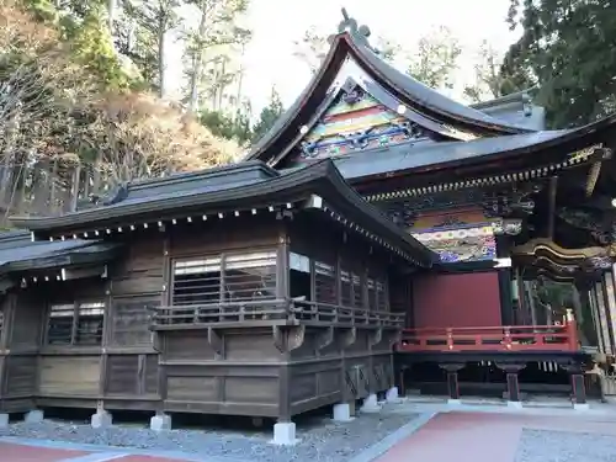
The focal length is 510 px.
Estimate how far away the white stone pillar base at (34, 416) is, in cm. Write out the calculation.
Opposite edges: (24, 416), (43, 416)
Actual span ~ 32.5 cm
Span in pixels = 43 - 24 = 19 px
Depth = focal length * actual span / span in pixels = 510 * 32.5 / 19 = 872.4 cm
